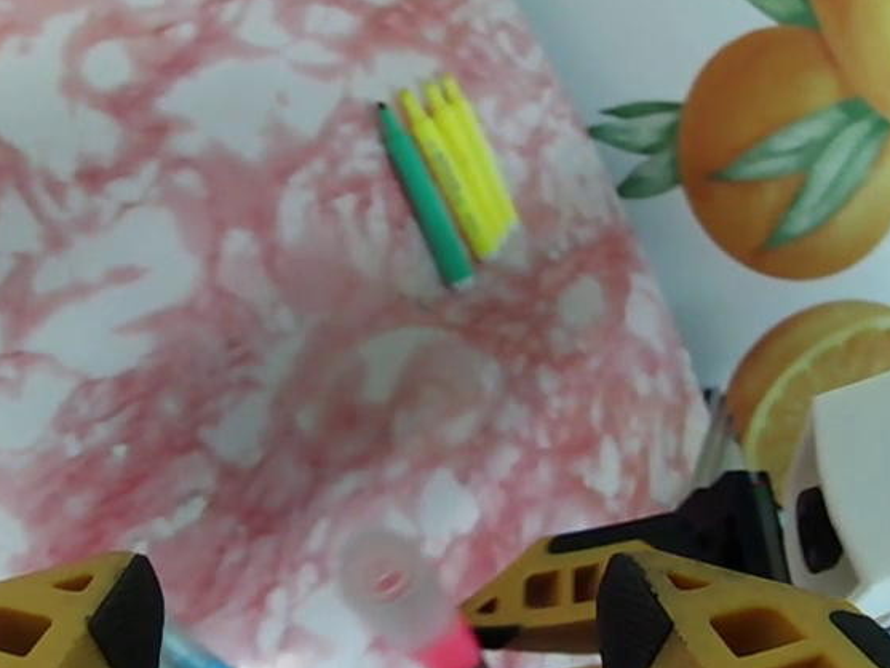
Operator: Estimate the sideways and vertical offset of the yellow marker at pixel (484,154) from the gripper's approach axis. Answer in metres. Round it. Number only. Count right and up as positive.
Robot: 0.07, -0.06
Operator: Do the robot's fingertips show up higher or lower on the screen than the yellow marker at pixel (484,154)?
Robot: lower
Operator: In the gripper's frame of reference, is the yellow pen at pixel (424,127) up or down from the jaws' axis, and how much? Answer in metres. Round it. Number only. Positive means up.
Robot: -0.04
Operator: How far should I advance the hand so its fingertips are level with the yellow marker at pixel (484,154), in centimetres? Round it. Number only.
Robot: 38
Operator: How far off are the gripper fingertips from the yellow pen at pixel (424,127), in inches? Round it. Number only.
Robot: 14
